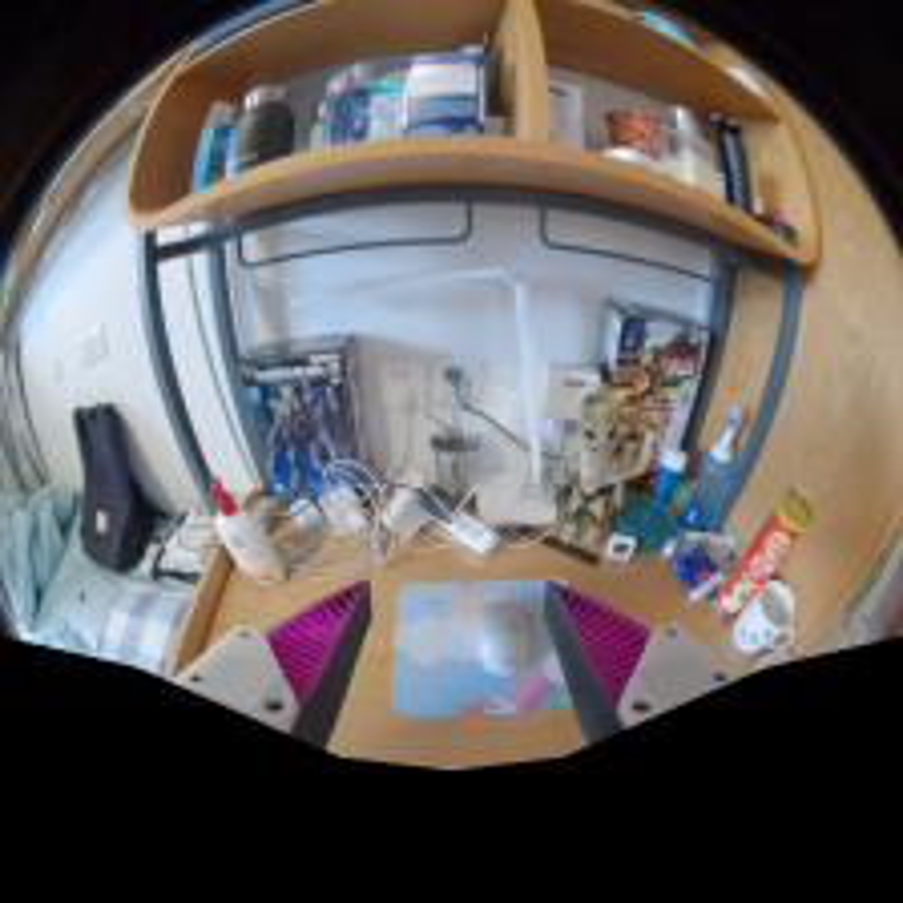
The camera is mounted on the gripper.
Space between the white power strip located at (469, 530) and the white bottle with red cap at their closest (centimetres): 26.1
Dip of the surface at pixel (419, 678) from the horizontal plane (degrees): 0
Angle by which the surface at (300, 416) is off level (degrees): 90
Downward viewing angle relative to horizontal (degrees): 35
